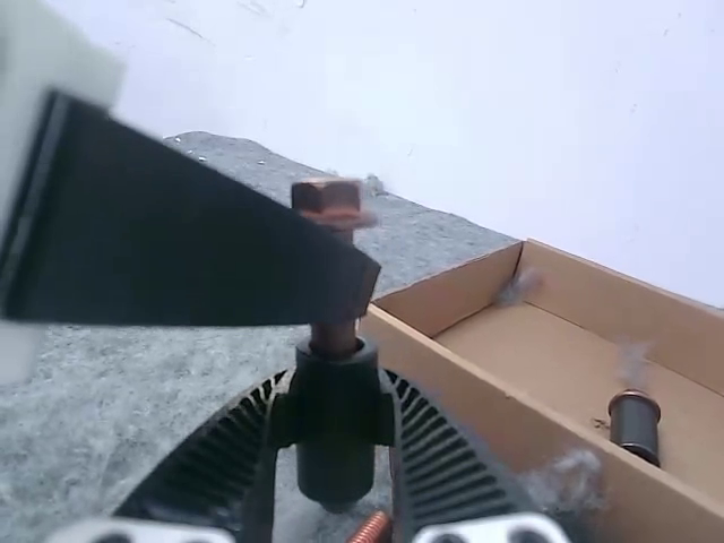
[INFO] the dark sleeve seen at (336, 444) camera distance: 0.117 metres
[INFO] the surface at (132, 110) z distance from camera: 0.826 metres
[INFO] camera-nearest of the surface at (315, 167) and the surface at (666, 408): the surface at (666, 408)
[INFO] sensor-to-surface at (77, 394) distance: 0.215 metres
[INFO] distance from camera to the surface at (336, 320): 0.102 metres
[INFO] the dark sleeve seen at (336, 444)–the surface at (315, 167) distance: 0.511 metres
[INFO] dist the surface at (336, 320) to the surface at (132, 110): 0.862 metres
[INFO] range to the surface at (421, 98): 0.486 metres
